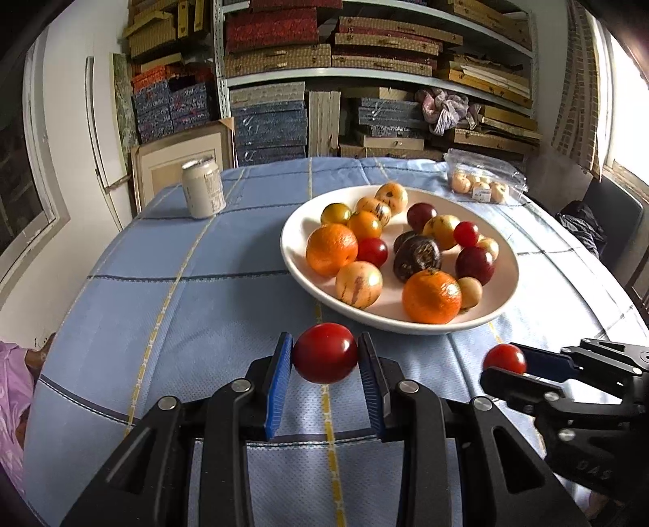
Which is further off, the white plate at <503, 302> or point <233, 302>?

point <233, 302>

How far off is point <233, 302> from the white plate at <503, 302>?

243 millimetres

Quick one: how much further out is point <381, 85> than point <410, 376>?

889 millimetres

Estimate how far from the lens point <507, 385> is.

100 millimetres

Point <441, 121> vs point <318, 252>, which is nearer the lens?

point <318, 252>

What distance is point <520, 247> from the camera at?

289 millimetres

